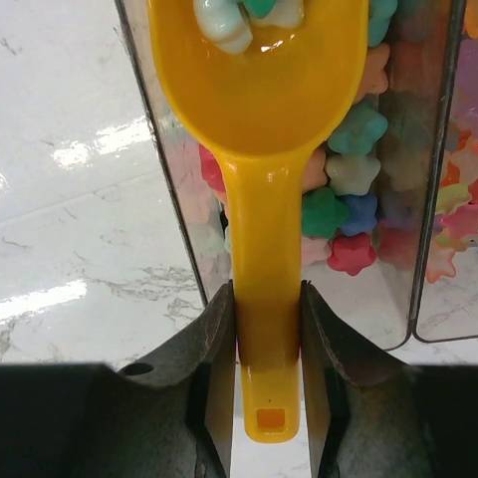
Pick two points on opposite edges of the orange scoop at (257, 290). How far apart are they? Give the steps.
Physical size ≈ 13.7 cm
Edges: (257, 25), (257, 441)
Size in pixels = 441 - 25 = 416 px
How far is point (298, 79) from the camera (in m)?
0.11
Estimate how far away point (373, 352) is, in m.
0.08
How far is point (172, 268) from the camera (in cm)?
20.8
